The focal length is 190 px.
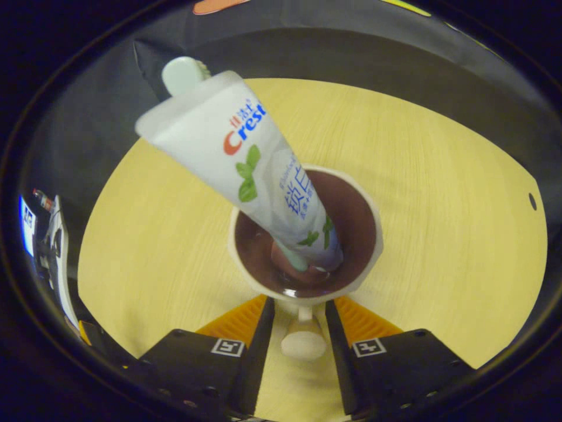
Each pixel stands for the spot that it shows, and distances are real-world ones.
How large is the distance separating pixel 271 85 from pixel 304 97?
9.6cm

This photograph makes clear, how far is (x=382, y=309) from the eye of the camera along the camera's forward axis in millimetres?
145

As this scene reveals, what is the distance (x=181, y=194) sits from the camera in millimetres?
230

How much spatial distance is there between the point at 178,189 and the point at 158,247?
0.094 m

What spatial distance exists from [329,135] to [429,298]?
0.874 feet

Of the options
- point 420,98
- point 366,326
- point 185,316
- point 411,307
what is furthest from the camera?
point 420,98

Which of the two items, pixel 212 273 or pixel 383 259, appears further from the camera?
pixel 212 273

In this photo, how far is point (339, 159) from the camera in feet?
0.705

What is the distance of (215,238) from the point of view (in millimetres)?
200

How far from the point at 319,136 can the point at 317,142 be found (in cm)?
1.5

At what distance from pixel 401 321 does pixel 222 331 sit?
7.05 inches

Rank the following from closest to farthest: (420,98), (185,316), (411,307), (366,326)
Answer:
(366,326) → (411,307) → (185,316) → (420,98)

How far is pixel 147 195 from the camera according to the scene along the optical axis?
24.3cm

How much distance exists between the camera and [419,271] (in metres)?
0.152

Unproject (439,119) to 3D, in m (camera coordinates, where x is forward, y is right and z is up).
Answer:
(0.227, 0.308, 0.215)

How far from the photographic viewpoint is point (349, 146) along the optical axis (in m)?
0.221

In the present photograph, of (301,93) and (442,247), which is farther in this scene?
(301,93)

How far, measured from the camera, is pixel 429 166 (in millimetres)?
195

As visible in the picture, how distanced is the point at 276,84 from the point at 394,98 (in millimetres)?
241

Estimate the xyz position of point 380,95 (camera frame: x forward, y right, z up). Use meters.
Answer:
(0.263, 0.185, 0.260)

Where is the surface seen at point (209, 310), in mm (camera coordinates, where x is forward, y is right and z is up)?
(170, -82, -122)

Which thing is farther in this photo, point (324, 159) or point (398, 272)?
point (324, 159)

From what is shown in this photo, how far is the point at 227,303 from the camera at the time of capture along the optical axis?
0.171 meters
